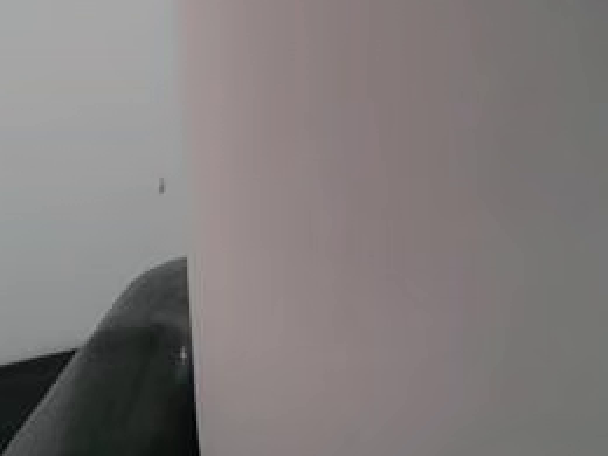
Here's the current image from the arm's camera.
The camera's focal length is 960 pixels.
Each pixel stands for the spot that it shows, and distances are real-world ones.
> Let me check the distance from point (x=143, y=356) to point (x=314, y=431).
17mm
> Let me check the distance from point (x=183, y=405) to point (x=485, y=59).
30mm
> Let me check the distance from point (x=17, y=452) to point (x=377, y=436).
24mm
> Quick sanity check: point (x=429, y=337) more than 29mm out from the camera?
yep
